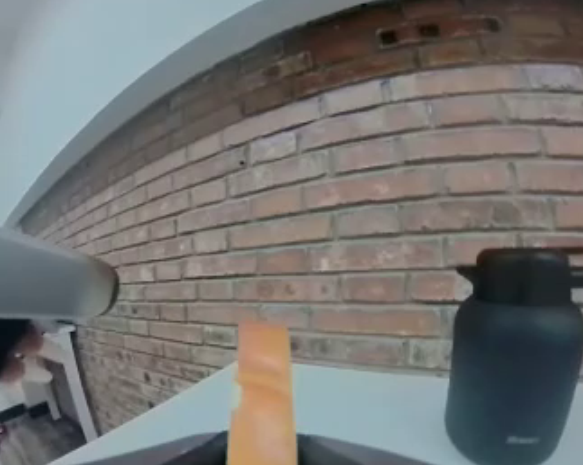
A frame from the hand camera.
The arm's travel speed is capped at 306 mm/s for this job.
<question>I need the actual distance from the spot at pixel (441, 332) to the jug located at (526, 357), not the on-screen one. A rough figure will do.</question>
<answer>10 inches.</answer>
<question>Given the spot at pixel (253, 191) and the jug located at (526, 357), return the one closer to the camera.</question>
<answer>The jug located at (526, 357).</answer>
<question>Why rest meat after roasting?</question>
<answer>Resting helps the meat keep its juices when it is cut.</answer>
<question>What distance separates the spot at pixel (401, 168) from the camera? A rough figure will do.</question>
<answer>18 inches.</answer>
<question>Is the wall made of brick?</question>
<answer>Yes, it is.</answer>
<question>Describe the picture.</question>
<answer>A dark jug stands on a white surface in front of a brick wall, with an orange strip in the foreground and a grey cylindrical object at the left edge.</answer>
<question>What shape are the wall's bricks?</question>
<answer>Rectangular</answer>
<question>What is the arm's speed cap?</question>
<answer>306 mm/s</answer>
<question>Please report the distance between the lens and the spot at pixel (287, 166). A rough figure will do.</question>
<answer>22 inches.</answer>
